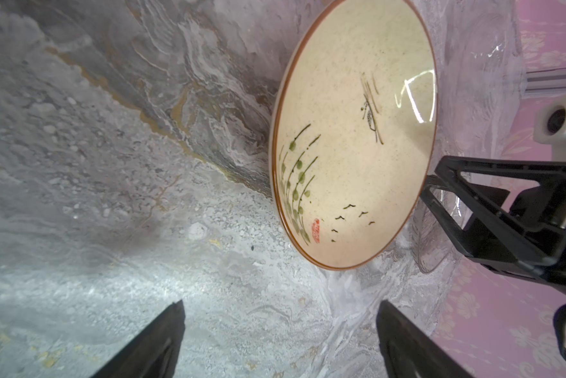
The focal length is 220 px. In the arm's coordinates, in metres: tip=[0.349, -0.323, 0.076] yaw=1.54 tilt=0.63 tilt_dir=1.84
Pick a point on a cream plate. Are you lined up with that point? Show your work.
Cream plate: at (352, 133)
Where the gripper would land if lowered straight down: (227, 248)
Error right in the picture ≈ 0.114 m
Error up in the picture ≈ 0.065 m
Picture right, in the arm's axes = (cos(yaw), sin(yaw)) = (cos(1.54), sin(1.54)) = (0.031, 1.000)
Picture up, in the arm's axes = (-sin(yaw), cos(yaw)) = (-1.000, 0.031)
Move = error right × picture right + error up × picture up = 0.114 × (0.031, 1.000) + 0.065 × (-1.000, 0.031) = (-0.061, 0.116) m
Goal = tip + move = (0.349, -0.323) + (-0.061, 0.116) = (0.288, -0.207) m
Distance to move = √((-0.061)² + 0.116²) = 0.131 m
Lined up (within 0.02 m)? 0.131 ≥ 0.02, so no
